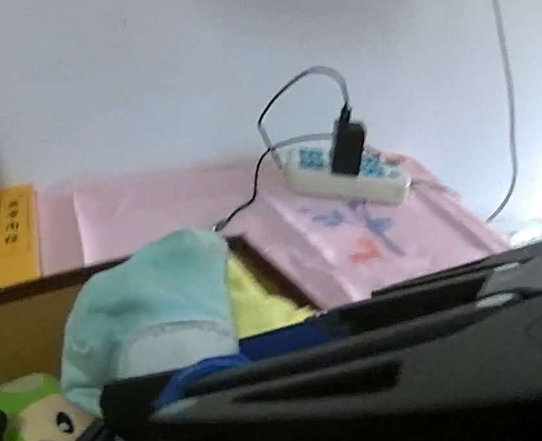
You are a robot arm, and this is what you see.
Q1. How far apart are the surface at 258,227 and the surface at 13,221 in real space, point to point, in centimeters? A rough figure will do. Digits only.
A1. 28

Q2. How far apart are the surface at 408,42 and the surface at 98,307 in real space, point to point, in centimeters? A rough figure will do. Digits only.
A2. 72

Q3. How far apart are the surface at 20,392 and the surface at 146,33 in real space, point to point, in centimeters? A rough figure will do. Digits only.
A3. 46

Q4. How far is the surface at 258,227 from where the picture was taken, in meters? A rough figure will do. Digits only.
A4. 0.55

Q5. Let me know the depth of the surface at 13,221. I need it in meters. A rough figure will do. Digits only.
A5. 0.49

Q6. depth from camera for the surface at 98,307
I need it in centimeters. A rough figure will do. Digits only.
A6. 13

